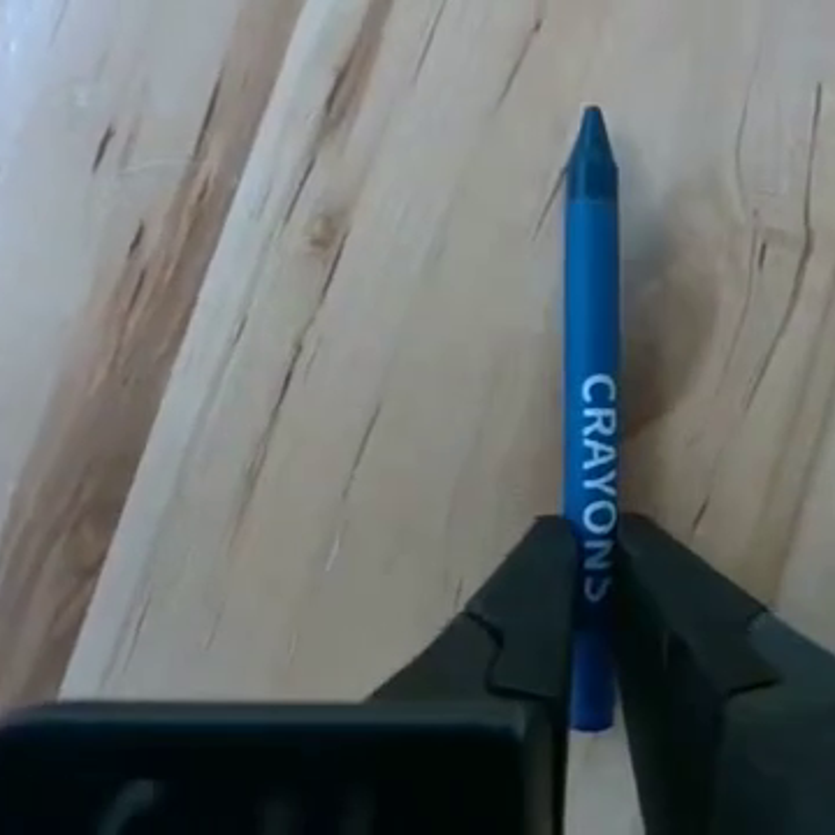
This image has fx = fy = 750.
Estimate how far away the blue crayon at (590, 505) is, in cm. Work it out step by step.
Actual span ≈ 8.0 cm
Edges: (588, 731), (594, 107)
Span in pixels = √((594 - 588)² + (731 - 107)²) = 624 px
Distance = focal length × actual span / span in pixels = 750 × 8.0 / 624 = 9.6 cm
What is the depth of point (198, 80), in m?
0.104
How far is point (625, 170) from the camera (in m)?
0.101
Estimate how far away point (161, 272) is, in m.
0.105
